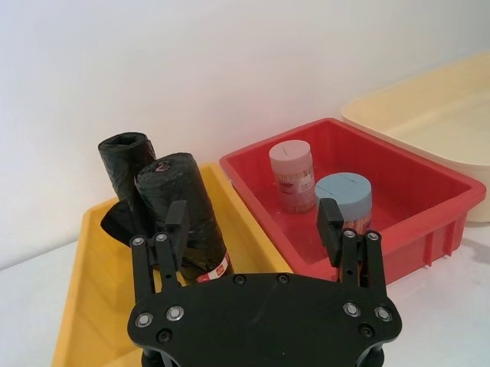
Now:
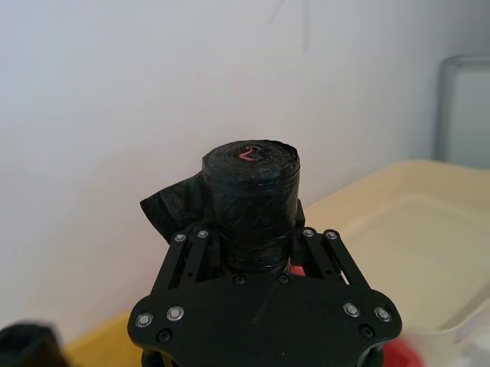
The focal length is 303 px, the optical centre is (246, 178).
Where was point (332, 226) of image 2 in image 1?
[401, 118]
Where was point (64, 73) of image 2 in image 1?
out of view
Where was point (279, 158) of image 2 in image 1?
moved
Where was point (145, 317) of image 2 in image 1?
on the gripper
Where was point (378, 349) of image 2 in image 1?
on the gripper
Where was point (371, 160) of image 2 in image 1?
[455, 53]
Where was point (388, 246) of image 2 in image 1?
[462, 136]
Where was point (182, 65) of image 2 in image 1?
out of view
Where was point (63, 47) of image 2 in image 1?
out of view
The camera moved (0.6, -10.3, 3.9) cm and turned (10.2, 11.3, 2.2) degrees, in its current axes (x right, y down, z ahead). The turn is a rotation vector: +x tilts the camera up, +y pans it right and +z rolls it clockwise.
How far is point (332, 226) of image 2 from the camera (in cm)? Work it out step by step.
Same point in image 1: (401, 118)
Lens distortion: small
Corrected for the turn = (401, 118) rotated by (-10.2, -11.3, -2.2) degrees = (328, 171)
Shift in y = 171 - 226 = -55 px
Pixels from centre = 171 - 178 = -7 px
Depth = (focal length × move down - pixels from centre × move ahead) / shift = (303 × (-10.3) - (-7) × 3.9) / (-55) = (-3120.9 - (-27.3)) / (-55) = -3093.6 / (-55) = 56.2 cm
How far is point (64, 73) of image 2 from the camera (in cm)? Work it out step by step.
Same point in image 1: out of view, so can't triangulate
Estimated depth ≈ 29.6 cm
